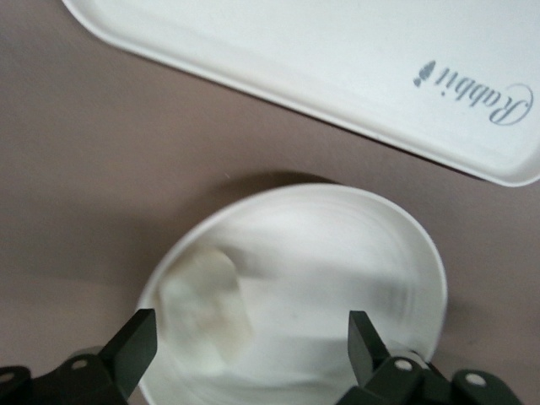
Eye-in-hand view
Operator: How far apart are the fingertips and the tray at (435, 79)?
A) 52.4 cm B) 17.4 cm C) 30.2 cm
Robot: B)
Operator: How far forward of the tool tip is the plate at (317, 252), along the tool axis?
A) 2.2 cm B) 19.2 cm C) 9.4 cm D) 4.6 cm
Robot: D)
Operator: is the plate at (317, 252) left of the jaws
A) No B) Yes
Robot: A)
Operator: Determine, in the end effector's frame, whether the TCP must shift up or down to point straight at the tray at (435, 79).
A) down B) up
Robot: B)
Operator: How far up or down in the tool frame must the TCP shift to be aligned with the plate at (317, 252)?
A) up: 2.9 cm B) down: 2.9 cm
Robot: A)
